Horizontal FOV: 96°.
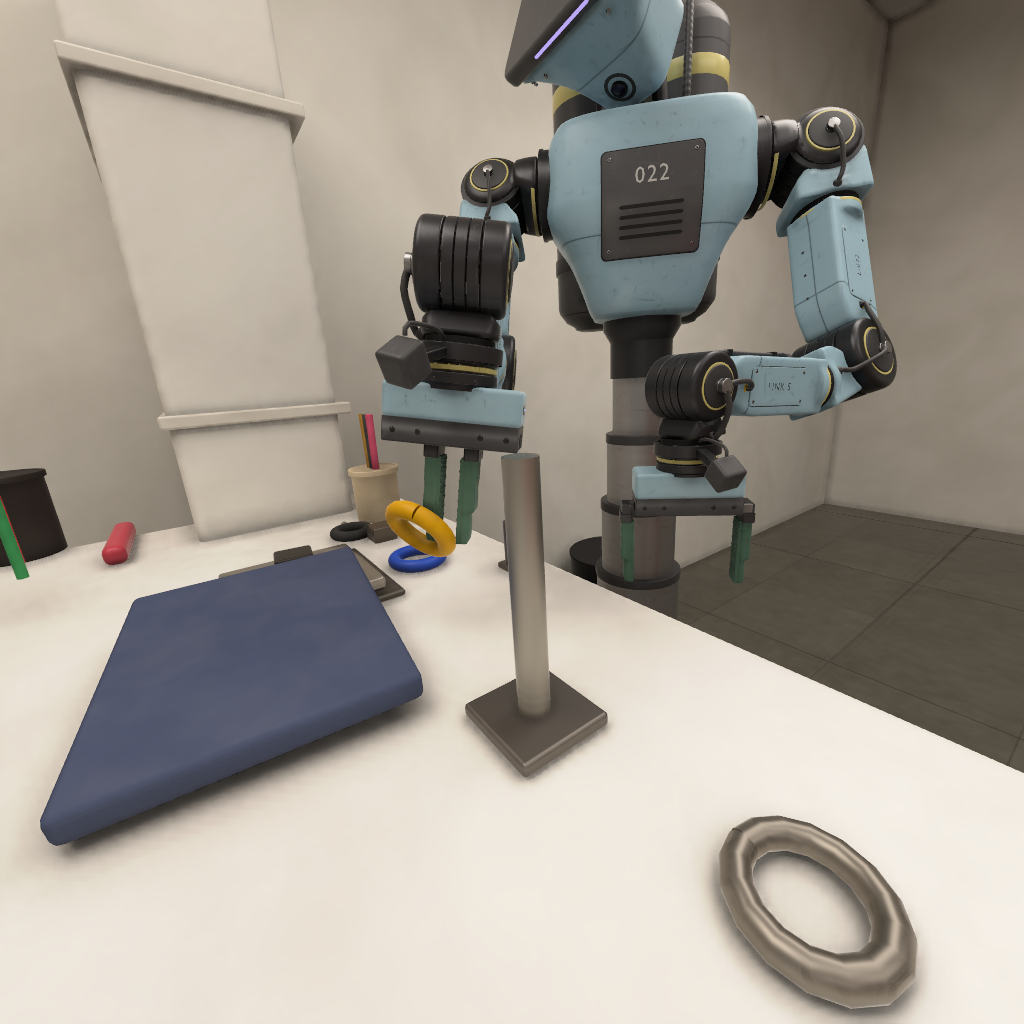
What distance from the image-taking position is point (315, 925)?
0.20 meters

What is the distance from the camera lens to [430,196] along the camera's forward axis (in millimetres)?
1271

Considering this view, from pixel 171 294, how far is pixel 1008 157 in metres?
3.69

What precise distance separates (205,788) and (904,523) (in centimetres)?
362.4

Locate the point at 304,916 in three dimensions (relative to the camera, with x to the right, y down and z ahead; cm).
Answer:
(-9.2, 17.9, 20.2)

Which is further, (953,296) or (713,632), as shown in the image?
(953,296)

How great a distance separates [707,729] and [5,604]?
77.5 cm

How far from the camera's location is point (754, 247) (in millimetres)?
2200

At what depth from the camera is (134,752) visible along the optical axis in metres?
0.26

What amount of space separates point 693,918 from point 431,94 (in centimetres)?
167.4

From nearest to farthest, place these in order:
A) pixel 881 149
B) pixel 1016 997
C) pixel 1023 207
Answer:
pixel 1016 997, pixel 1023 207, pixel 881 149

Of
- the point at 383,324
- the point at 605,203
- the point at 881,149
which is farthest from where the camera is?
the point at 881,149

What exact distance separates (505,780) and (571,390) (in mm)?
1582

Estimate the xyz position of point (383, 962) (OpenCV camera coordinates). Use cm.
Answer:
(-5.2, 18.2, 18.4)

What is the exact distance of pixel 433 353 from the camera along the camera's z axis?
31.7 cm

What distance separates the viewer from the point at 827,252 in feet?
2.00

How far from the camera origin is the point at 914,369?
2.74 m

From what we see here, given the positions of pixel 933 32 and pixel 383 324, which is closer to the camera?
pixel 383 324

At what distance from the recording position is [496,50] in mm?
1299

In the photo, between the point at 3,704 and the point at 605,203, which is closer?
the point at 3,704

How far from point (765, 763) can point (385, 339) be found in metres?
1.29

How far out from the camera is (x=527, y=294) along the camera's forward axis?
151.5cm

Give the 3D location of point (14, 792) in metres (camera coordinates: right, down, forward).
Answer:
(-0.302, 0.170, 0.277)
